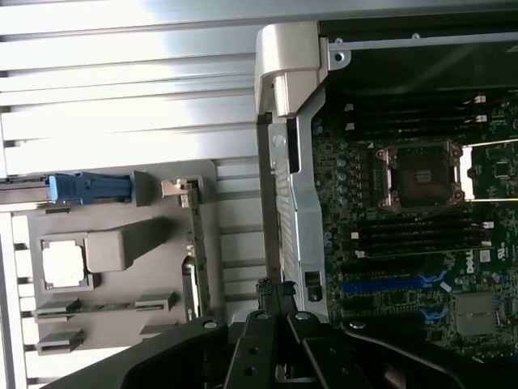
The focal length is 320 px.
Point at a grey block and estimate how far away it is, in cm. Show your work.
Location: (112, 249)
Edge pixels: (124, 225), (132, 261)
Size in the image = √((132 − 124)² + (261 − 225)²) = 37 px
Real size ≈ 2.8 cm
Distance from the camera = focal length × real size ÷ size in the image = 320 × 2.8 ÷ 37 = 24.2 cm
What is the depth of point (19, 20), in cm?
36.2
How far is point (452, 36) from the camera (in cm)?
20.3
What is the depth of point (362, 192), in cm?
34.8
